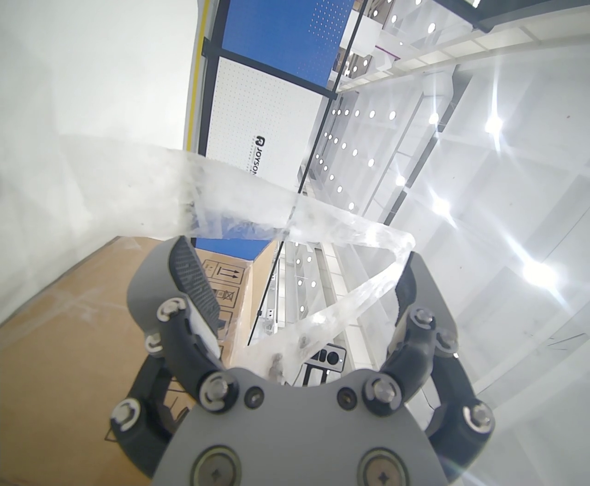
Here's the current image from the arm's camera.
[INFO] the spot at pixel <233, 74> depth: 180 cm
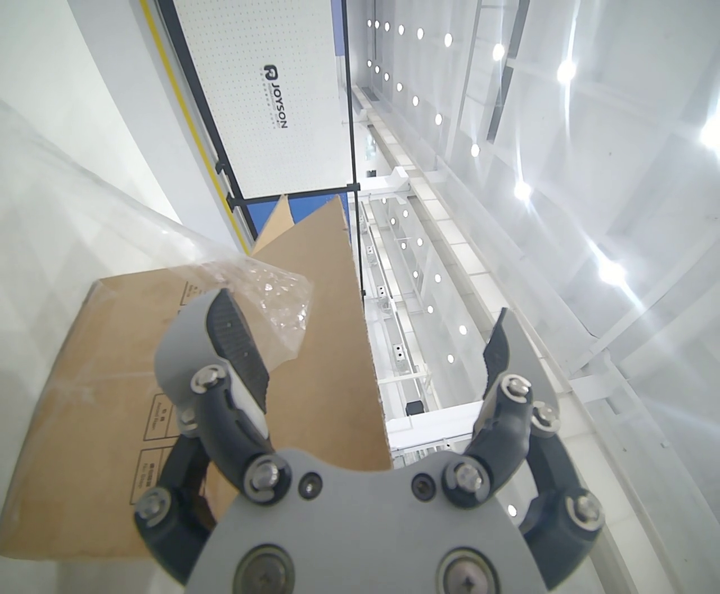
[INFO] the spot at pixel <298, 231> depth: 25 cm
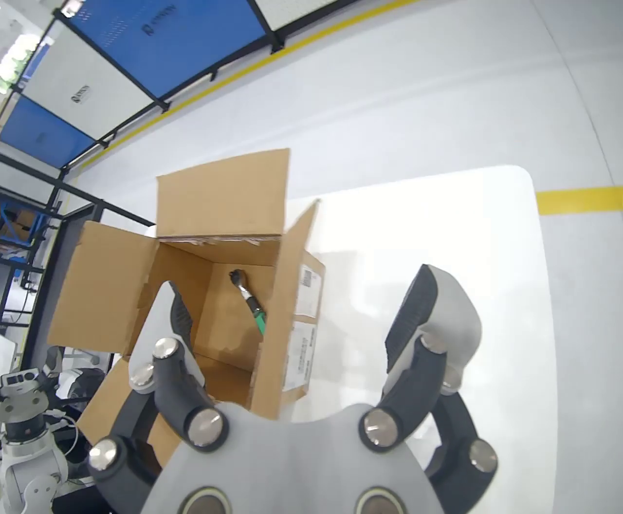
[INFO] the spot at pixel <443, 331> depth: 8 cm
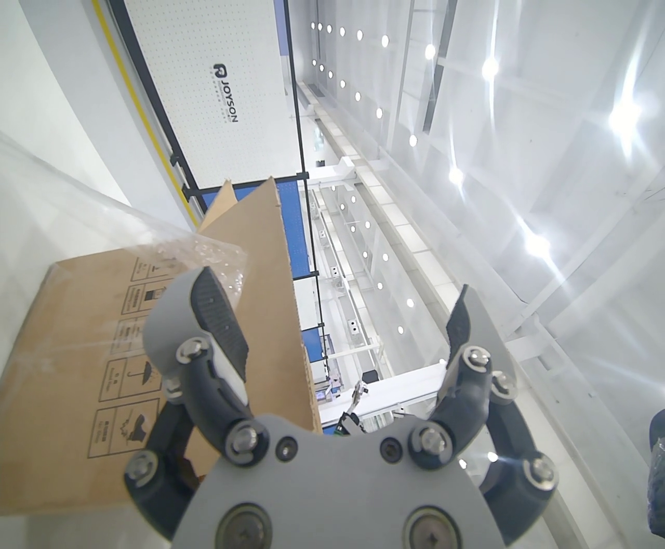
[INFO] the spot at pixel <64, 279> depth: 24 cm
